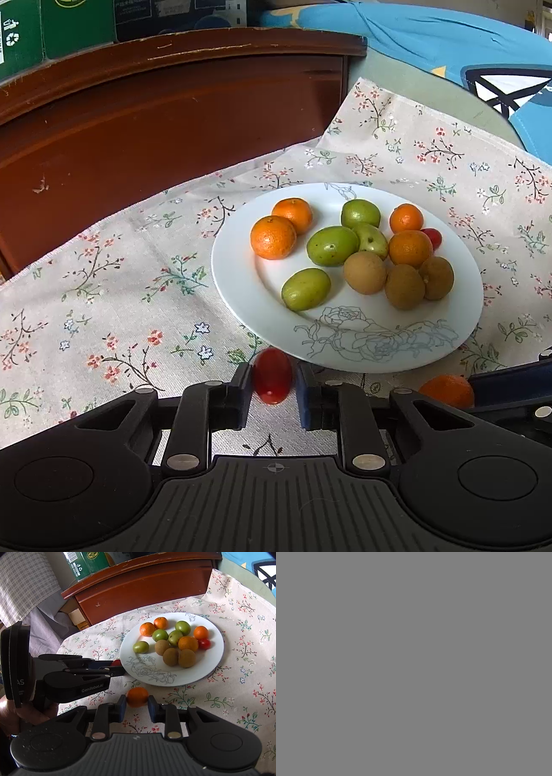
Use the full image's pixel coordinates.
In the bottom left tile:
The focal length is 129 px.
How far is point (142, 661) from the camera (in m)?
0.237
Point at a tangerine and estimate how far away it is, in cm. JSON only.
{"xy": [137, 696], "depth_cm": 14.0}
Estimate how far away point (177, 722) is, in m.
0.069
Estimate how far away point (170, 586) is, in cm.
30.7
